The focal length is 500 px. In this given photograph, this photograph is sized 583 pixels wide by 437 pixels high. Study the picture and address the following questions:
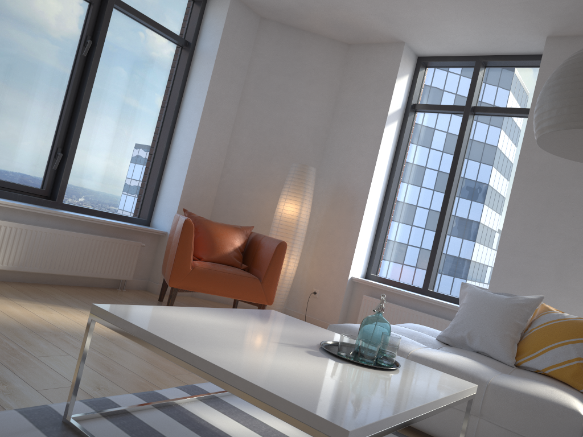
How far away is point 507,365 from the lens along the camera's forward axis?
2874 millimetres

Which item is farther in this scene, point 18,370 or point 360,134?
point 360,134

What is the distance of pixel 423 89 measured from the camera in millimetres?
5353

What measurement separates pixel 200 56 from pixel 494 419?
415cm

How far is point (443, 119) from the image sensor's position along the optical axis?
204 inches

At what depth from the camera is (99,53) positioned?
4321mm

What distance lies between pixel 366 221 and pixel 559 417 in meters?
3.01

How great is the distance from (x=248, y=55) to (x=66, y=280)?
282 centimetres

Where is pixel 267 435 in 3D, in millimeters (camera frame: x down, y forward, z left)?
(916, 2134, 100)

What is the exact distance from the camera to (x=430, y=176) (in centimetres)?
515

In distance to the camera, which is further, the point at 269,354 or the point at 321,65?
the point at 321,65

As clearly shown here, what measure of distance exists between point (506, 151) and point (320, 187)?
1.83 m

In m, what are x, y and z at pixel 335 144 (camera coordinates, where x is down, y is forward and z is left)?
(-0.78, 5.32, -0.46)

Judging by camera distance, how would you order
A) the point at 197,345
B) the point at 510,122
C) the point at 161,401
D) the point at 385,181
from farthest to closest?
1. the point at 385,181
2. the point at 510,122
3. the point at 161,401
4. the point at 197,345

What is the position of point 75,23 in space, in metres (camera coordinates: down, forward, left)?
(-1.64, 4.24, 1.81)

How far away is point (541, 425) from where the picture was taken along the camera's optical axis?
2.22 m

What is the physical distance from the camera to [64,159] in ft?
14.0

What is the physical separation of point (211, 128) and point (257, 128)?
0.52 metres

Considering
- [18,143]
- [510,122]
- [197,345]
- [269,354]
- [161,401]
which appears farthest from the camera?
[510,122]

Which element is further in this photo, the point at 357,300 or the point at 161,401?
the point at 357,300

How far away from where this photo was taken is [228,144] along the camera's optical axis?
523cm

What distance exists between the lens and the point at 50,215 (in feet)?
13.2

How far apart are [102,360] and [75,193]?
2.33 m
